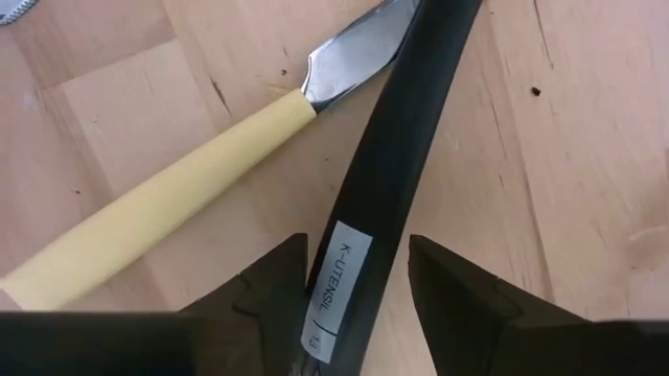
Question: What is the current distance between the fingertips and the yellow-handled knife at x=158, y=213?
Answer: 6.5 centimeters.

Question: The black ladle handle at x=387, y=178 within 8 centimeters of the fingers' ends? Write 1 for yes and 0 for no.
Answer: 1

